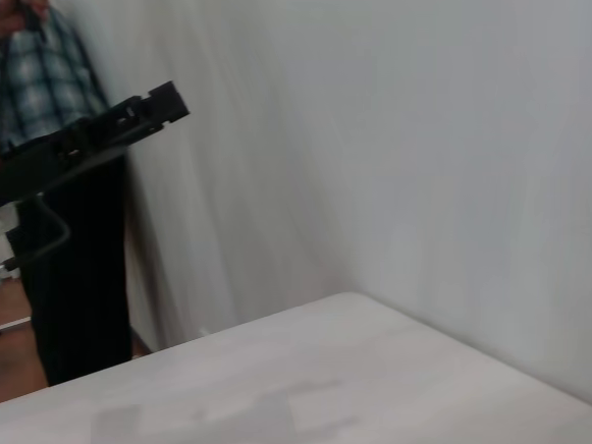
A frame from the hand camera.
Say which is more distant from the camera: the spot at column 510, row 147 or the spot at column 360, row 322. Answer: spot at column 360, row 322
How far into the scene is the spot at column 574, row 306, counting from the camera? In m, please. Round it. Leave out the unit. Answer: 0.55
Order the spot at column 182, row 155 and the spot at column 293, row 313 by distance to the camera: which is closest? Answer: spot at column 293, row 313
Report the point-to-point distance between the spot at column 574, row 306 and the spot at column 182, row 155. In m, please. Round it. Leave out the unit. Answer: 1.03
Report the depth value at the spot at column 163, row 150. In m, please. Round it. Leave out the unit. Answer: 1.55
